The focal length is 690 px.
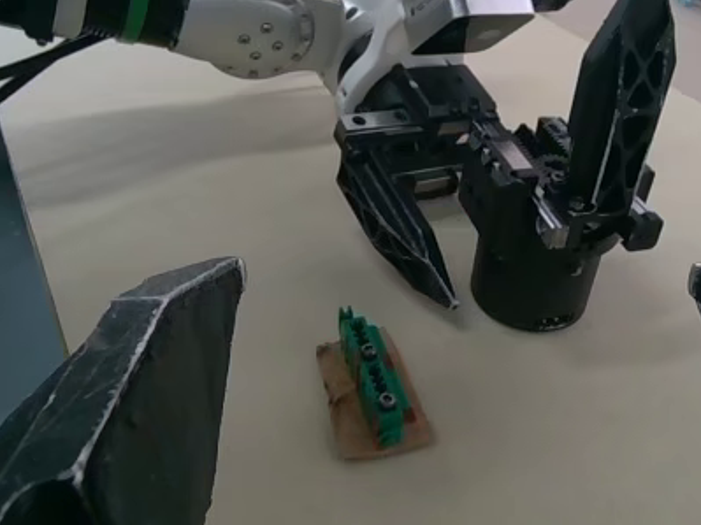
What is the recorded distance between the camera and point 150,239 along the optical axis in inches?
11.79

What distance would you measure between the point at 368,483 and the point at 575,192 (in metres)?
0.109

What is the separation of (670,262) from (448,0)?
14.8 cm

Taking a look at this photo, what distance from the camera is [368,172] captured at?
0.282 metres

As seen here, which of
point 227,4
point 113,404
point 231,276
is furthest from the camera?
point 227,4

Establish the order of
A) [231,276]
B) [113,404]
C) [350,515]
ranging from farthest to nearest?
[350,515]
[231,276]
[113,404]

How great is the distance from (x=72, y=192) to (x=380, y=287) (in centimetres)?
15.2

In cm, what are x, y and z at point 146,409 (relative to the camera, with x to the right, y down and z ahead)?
(-2.0, 1.4, 7.2)

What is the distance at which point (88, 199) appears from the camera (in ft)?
1.052

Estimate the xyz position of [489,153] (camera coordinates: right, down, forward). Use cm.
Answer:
(4.9, -3.8, 23.8)

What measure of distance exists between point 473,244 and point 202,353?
0.221m

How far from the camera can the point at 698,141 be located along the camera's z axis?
37.7 centimetres

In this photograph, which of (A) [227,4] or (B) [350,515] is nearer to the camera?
(B) [350,515]

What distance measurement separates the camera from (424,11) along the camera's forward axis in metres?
0.260

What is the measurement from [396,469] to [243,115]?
9.43 inches

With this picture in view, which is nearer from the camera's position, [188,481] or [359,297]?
[188,481]

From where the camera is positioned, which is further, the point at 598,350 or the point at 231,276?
the point at 598,350

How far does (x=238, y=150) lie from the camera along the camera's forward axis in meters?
0.357

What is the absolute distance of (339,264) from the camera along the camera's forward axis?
0.287 meters

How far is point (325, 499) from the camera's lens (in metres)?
0.204

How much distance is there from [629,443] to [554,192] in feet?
0.276

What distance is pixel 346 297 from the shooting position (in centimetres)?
27.0

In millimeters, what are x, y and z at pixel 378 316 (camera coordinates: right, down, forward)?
(11, 20, 262)
